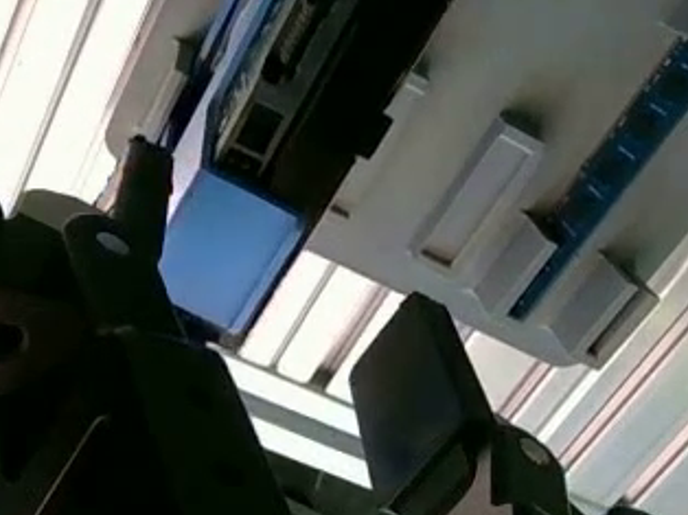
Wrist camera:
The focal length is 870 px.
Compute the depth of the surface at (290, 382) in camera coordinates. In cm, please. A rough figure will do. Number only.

36

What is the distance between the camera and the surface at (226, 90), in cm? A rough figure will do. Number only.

16

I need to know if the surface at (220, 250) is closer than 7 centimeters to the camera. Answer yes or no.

No.

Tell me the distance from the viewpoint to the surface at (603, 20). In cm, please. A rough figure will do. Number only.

30

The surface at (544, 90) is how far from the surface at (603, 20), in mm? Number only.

28

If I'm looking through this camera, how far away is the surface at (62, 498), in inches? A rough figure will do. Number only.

3

